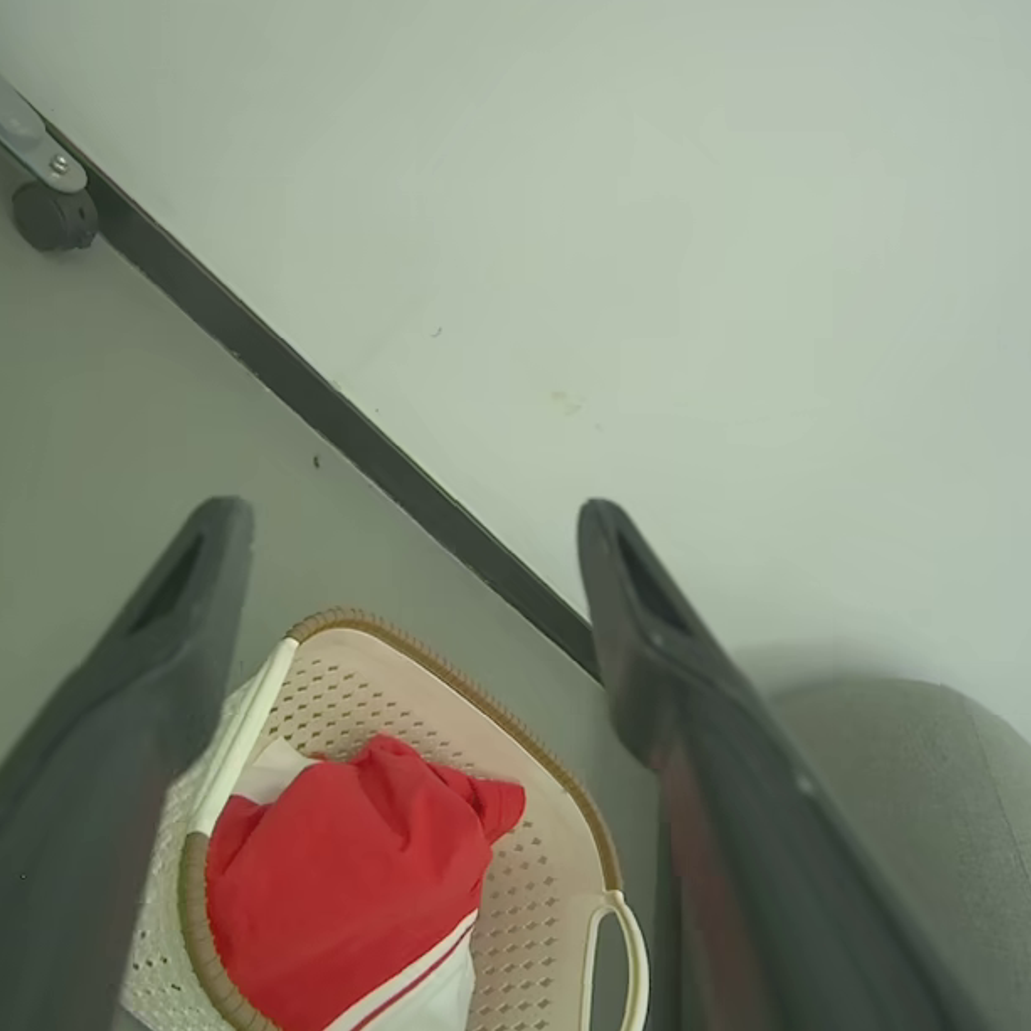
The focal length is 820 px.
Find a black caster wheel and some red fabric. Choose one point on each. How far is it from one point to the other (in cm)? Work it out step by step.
Black caster wheel: pixel (54, 217), depth ≈ 63.8 cm
Red fabric: pixel (345, 865), depth ≈ 43.7 cm
Difference in the image plane ≈ 48.7 cm
Depth difference = 63.8 - 43.7 = 20.1 cm
Straight-line distance = √(difference in the image plane² + depth difference²) = √(48.7² + 20.1²) = 52.7 cm
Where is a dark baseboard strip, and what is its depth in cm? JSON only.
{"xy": [137, 234], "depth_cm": 70.5}
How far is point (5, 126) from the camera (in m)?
0.612
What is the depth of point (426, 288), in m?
0.675
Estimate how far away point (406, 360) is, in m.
0.720
